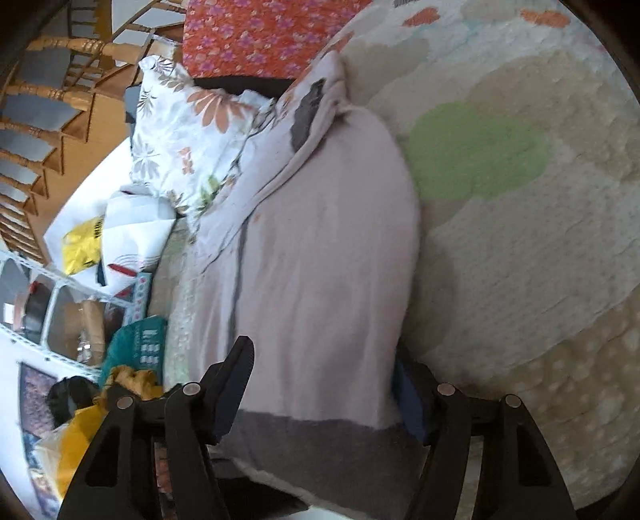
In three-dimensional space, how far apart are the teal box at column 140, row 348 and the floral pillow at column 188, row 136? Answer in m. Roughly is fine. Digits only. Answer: 0.67
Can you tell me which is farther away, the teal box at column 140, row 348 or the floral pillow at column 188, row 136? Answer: teal box
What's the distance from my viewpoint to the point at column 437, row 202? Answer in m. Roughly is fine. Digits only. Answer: 0.11
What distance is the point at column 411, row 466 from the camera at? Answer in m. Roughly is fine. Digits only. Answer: 0.08
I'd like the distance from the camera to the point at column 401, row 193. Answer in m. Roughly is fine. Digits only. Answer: 0.13
